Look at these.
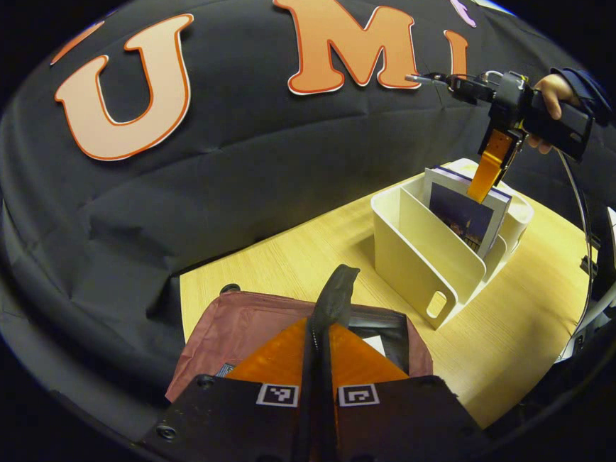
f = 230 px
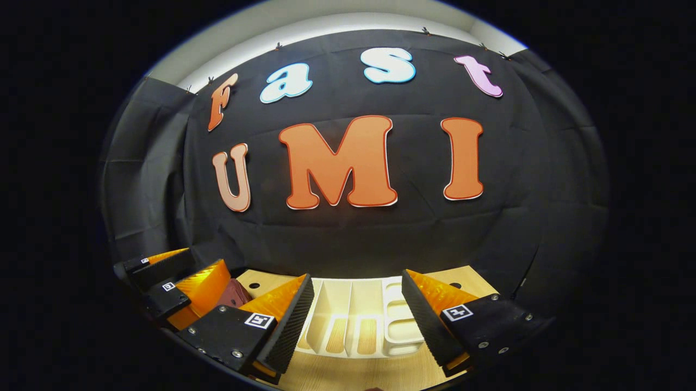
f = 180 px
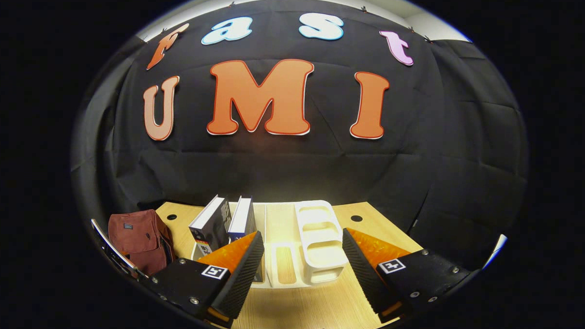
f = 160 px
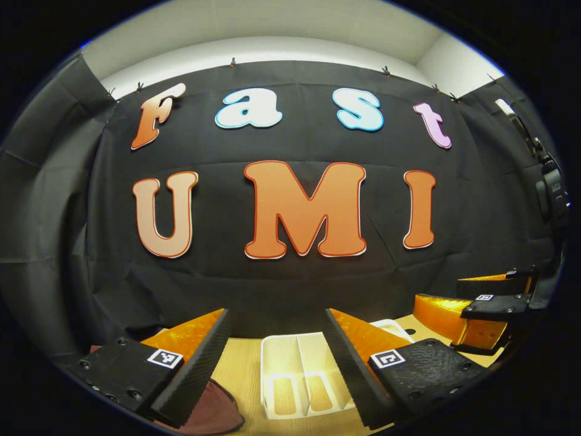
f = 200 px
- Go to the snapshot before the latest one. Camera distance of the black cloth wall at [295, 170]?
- The depth is 58.6 cm.
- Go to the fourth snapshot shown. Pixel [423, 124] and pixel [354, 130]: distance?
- Close to 40.3 cm.
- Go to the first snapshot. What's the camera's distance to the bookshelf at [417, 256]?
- Its depth is about 32.1 cm.
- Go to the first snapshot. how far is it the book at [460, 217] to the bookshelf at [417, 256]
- It's about 12.9 cm.
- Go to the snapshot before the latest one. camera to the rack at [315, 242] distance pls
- Around 28.9 cm.
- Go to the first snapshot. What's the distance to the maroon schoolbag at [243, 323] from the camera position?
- It's 33.1 cm away.
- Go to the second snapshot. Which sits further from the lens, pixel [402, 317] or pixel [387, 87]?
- Looks like pixel [387, 87].
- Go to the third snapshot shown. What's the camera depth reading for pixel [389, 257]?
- Depth: 7.4 cm.
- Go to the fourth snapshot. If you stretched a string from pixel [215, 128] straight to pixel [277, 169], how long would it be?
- That's roughly 26.5 cm.
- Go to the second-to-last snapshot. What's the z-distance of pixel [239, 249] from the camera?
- That's 10.5 cm.
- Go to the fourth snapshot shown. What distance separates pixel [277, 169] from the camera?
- It's about 55.2 cm away.
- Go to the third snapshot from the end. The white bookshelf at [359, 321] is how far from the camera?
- Estimated at 40.9 cm.
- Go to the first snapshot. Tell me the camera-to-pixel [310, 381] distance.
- It's about 7.3 cm away.
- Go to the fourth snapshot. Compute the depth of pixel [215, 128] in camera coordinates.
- Close to 54.4 cm.
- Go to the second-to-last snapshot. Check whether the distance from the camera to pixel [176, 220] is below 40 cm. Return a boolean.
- false
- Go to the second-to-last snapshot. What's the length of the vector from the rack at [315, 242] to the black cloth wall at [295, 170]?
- I'd say 33.9 cm.
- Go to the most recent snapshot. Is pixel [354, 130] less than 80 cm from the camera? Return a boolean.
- true
